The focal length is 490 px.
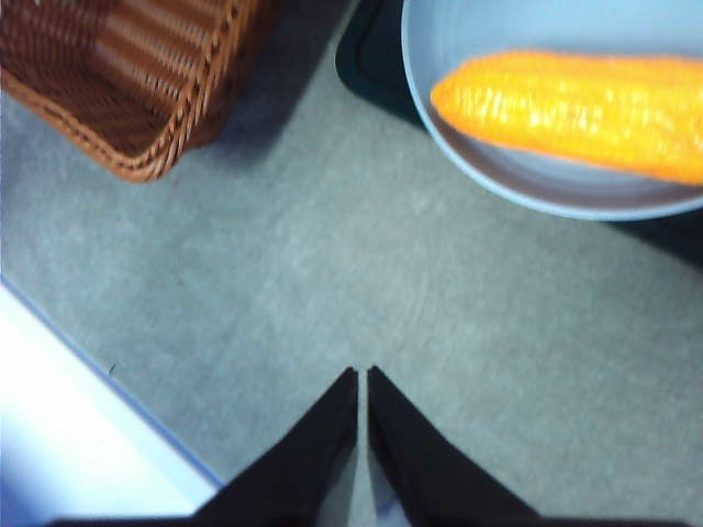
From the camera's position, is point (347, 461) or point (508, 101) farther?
point (508, 101)

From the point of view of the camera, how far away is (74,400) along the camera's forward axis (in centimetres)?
37.0

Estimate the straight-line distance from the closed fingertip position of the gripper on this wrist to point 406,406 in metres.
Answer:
0.027

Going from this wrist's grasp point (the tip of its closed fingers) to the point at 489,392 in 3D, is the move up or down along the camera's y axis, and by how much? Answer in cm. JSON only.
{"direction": "down", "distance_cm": 3.9}

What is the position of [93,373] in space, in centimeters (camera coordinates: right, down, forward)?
(-19.4, 8.2, 36.4)

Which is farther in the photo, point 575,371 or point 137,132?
point 137,132

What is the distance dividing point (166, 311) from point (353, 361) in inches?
5.59

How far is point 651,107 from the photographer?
0.636 ft

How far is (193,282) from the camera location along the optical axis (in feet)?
1.096

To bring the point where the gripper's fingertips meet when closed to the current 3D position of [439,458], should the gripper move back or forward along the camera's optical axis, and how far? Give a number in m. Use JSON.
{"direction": "back", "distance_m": 0.045}

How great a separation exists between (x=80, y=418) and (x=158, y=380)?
0.080 meters

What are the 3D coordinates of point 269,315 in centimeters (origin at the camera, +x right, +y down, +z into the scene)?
(-5.7, 3.4, 31.1)

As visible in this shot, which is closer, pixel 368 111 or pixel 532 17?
pixel 532 17

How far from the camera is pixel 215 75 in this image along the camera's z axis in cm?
26.1

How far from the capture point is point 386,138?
288mm

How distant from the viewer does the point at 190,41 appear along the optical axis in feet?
1.100

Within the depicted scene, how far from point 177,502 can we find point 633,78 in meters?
0.352

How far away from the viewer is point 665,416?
23.0 centimetres

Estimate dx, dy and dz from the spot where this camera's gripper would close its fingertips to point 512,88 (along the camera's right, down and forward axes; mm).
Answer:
(66, -106, 95)

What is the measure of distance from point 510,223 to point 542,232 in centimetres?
1.6

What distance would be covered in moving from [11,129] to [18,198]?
0.060m

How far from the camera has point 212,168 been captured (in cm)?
33.3

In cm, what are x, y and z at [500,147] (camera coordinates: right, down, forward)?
(7.2, -5.9, 25.4)

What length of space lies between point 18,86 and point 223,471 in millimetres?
278

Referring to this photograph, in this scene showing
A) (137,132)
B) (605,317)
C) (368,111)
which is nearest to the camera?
(605,317)

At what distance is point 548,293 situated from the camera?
0.827ft

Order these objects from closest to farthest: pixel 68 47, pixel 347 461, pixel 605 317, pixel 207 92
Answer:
pixel 347 461
pixel 605 317
pixel 207 92
pixel 68 47
